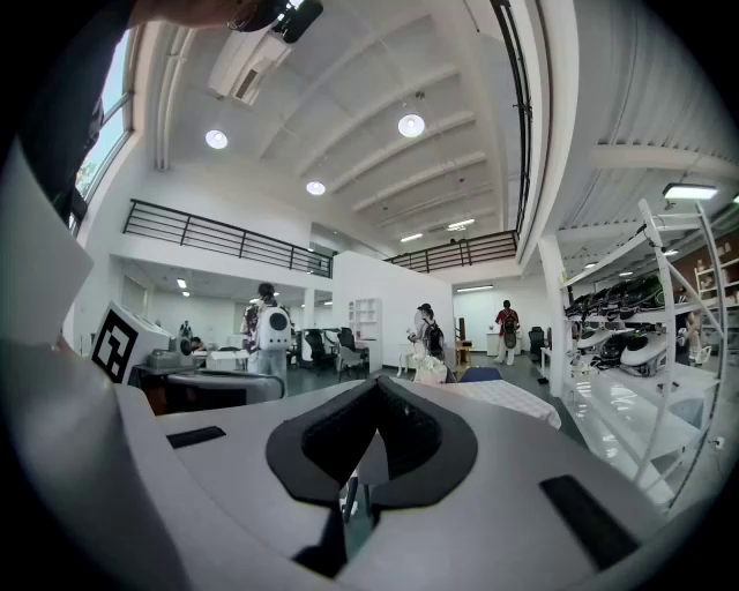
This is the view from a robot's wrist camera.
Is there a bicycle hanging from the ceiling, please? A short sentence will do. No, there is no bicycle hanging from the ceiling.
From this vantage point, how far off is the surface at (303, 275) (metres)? The camera sees the surface at (303, 275) at a depth of 5.21 m.
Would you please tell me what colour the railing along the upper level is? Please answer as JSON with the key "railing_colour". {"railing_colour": "black"}
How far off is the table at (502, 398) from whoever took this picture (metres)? From where the picture was taken, the table at (502, 398) is about 0.84 m away.
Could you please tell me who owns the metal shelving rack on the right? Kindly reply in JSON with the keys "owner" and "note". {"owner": null, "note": "I'm sorry, but the photo can't show who owns the rack."}
